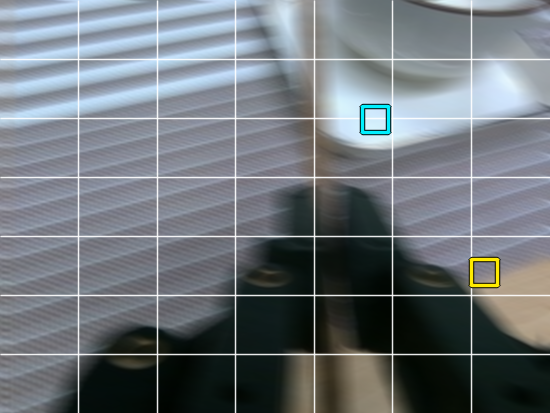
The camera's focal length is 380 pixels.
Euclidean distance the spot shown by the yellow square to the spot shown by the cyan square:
98 mm
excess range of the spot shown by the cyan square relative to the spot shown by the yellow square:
39 mm
